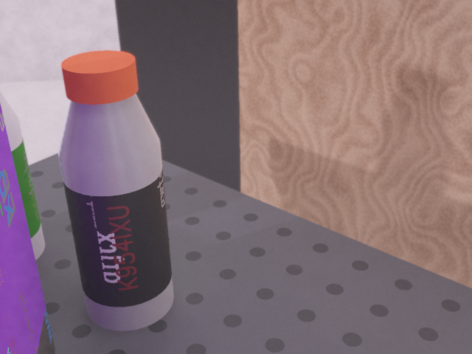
depth from camera for the bottle seen at <115, 192>
10.0 inches.
What's the as-the-crow-flies distance from the spot at <93, 212> to the bottle seen at <115, 192>?
0.6 inches.
Estimate how far from the lens the spot at <366, 302> is.
12.0 inches.
Depth estimate for the spot at <155, 259>, please.
11.0 inches.
The spot at <125, 9> is how far from the camera?
59.1 inches.
